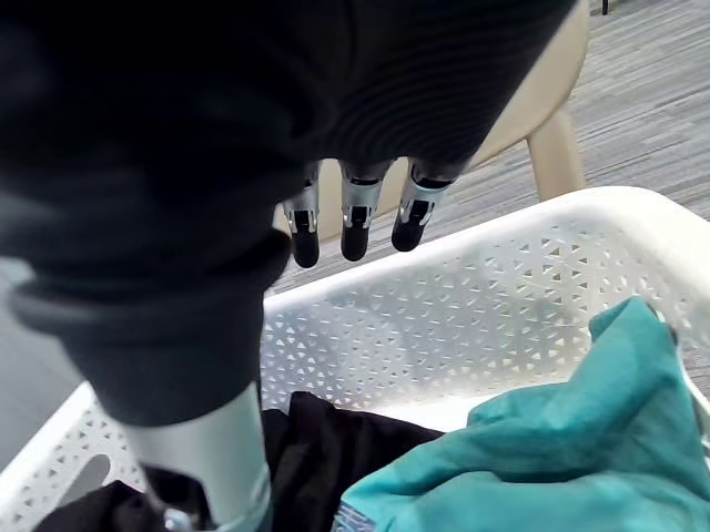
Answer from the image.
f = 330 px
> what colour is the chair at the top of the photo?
beige
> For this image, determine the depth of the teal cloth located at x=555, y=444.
14.6 cm
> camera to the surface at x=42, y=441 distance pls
23.5 cm
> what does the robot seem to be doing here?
handling laundry in a basket
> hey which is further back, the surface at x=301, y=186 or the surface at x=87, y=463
the surface at x=87, y=463
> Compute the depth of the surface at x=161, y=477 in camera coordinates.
6.6 cm
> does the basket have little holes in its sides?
yes, its sides are covered in small holes.
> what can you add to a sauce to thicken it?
a cornstarch slurry
